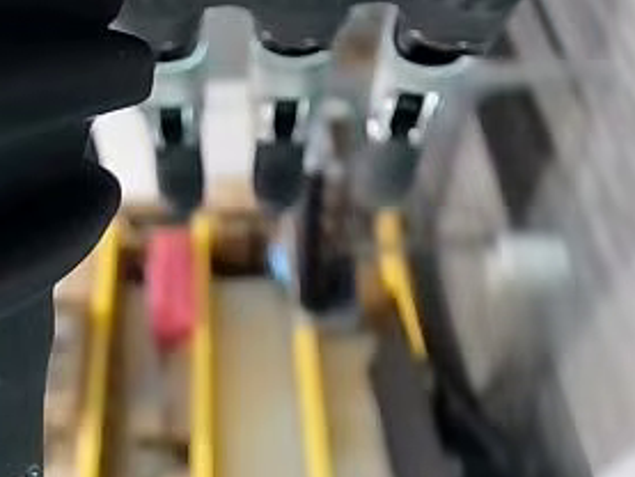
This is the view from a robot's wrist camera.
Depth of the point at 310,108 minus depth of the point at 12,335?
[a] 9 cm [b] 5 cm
[a] 9 cm
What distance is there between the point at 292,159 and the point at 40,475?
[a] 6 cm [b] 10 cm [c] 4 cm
[b] 10 cm
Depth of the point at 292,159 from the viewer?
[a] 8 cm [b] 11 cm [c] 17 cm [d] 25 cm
[c] 17 cm
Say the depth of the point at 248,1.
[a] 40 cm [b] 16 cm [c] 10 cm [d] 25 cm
[c] 10 cm
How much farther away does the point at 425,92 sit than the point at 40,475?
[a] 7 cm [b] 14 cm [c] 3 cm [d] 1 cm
[a] 7 cm
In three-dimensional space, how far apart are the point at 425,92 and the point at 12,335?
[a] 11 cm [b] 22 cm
[a] 11 cm
